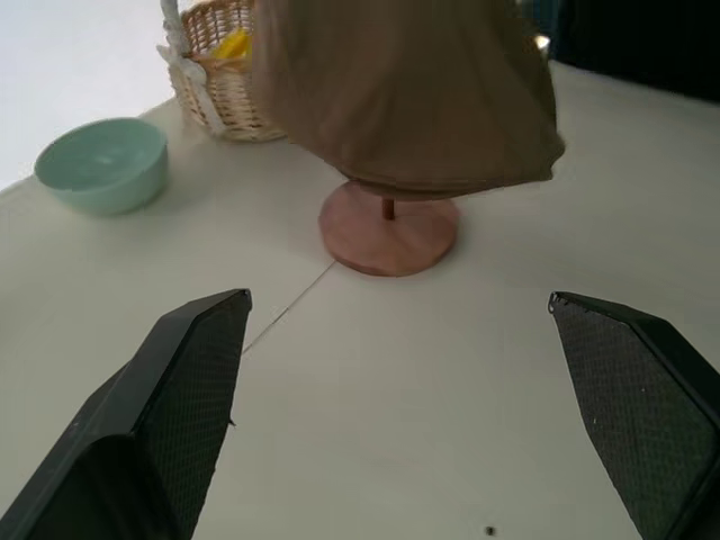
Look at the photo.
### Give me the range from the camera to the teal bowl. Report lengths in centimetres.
Looks like 50.7 centimeters.

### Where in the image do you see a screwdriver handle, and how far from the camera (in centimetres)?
I'd need a view that shows the screwdriver handle, and this one doesn't.

